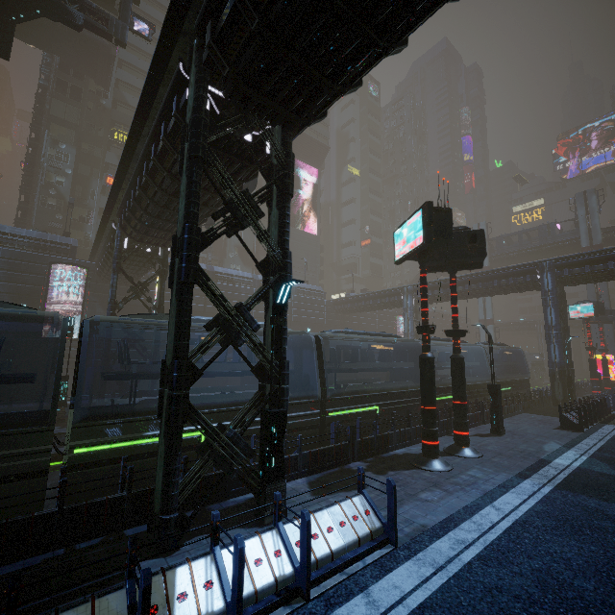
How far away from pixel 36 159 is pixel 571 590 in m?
53.3

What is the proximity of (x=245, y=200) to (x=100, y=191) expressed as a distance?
42982mm

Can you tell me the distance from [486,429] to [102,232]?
27.4 metres

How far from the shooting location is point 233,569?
4.33m

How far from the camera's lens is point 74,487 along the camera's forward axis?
24.4ft

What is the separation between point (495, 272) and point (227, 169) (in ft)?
91.6

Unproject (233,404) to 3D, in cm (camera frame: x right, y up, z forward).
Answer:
(-262, -344, 1095)

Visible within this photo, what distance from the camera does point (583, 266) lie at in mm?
24797

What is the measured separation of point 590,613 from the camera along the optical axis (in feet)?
15.6

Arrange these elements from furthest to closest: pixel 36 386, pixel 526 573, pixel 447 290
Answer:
pixel 447 290 → pixel 36 386 → pixel 526 573

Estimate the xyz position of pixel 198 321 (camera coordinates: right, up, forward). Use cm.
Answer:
(-380, -49, 1073)

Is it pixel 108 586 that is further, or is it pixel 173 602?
pixel 108 586

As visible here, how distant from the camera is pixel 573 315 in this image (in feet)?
102

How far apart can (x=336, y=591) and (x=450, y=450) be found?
9205mm

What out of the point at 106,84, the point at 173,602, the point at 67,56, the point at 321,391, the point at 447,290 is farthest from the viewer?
the point at 106,84

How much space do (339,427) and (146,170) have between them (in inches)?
486

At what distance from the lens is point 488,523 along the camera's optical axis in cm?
728

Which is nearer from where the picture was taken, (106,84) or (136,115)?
(136,115)

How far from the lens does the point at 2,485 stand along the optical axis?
6.67 m

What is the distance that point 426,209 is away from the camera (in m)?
10.9

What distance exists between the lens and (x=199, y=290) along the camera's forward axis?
34.2 metres

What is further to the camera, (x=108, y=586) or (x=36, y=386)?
(x=36, y=386)

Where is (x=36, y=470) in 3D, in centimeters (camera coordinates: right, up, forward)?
(-619, -371, 701)
